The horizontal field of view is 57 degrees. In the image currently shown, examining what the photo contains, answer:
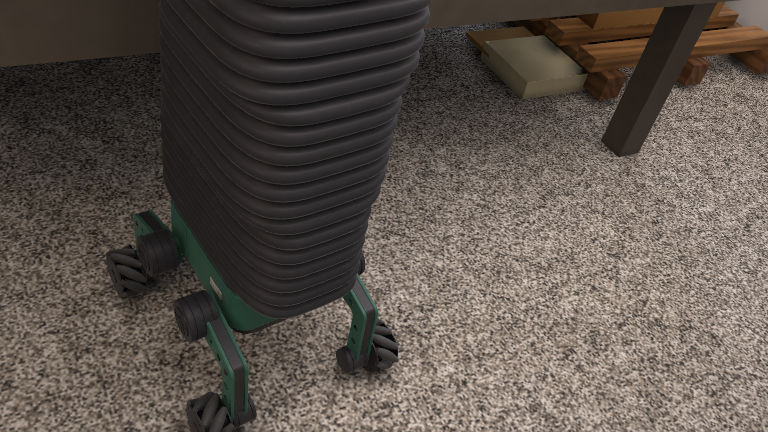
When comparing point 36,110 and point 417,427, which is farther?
point 36,110

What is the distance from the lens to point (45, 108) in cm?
215.0

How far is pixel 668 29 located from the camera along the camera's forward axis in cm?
220.9

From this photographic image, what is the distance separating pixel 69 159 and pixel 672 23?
73.34 inches

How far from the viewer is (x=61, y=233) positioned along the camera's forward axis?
1797 millimetres

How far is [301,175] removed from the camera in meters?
1.06

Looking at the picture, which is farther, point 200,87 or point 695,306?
point 695,306

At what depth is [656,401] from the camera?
5.685ft

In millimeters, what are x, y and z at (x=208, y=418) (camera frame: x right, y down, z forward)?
(-342, 395, 1367)

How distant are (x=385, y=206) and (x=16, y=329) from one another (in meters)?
1.02

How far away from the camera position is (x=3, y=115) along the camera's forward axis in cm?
209.3

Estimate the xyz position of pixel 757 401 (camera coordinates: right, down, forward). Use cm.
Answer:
(95.3, 47.3, 178.9)

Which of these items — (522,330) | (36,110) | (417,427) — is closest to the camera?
(417,427)

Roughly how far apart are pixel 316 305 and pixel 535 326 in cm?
76.1

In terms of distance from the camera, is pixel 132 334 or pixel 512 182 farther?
pixel 512 182

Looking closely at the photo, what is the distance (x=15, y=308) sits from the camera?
5.281ft

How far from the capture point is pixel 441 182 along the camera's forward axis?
2221 mm

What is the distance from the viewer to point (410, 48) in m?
1.03

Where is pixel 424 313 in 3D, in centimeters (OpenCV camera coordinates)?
(10.5, 25.2, 181.1)

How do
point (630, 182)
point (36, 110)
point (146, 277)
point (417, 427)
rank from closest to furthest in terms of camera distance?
point (417, 427), point (146, 277), point (36, 110), point (630, 182)

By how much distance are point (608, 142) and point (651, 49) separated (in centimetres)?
37.5

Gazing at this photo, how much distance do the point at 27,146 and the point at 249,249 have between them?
115.0 cm

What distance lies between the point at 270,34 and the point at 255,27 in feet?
0.08
